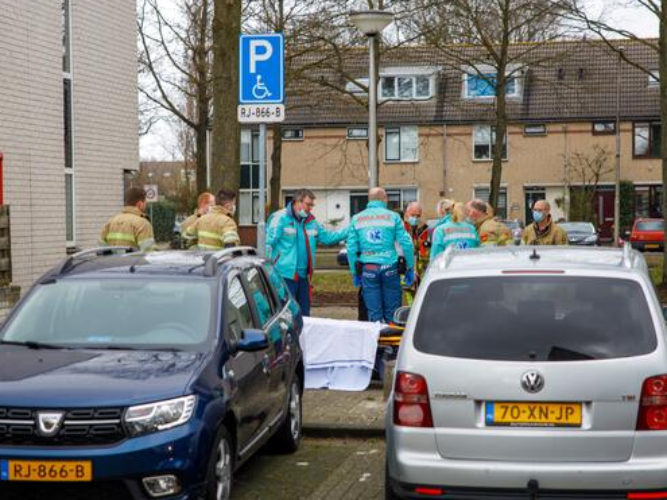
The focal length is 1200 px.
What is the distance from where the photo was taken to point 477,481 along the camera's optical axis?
6.10 meters

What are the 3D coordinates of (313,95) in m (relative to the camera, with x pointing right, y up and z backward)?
(-0.63, 4.85, -37.59)

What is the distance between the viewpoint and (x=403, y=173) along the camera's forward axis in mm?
56401

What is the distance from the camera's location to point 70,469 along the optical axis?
642 centimetres

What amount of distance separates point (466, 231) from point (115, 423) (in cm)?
790

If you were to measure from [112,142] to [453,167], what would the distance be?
38.5m

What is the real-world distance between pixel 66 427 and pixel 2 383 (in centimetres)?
59

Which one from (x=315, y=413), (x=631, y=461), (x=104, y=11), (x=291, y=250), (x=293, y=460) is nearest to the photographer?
(x=631, y=461)

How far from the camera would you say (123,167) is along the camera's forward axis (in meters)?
18.7

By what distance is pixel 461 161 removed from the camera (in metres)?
55.6

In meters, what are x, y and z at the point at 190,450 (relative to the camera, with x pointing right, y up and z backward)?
(-0.79, -1.10, -6.59)

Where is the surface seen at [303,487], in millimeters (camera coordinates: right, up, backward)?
(-199, -1594, -8052)

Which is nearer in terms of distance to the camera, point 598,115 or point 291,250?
point 291,250

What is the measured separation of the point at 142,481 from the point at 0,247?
8042 millimetres

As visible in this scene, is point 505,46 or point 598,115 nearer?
point 505,46

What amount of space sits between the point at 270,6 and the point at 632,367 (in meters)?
26.6

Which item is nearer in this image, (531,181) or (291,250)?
(291,250)

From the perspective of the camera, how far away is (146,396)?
6614mm

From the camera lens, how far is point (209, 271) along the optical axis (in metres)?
8.09

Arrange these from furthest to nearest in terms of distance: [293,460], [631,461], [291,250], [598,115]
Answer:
[598,115] → [291,250] → [293,460] → [631,461]

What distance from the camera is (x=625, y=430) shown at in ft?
19.8

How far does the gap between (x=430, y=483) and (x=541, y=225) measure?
8662mm

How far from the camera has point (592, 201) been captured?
170 feet
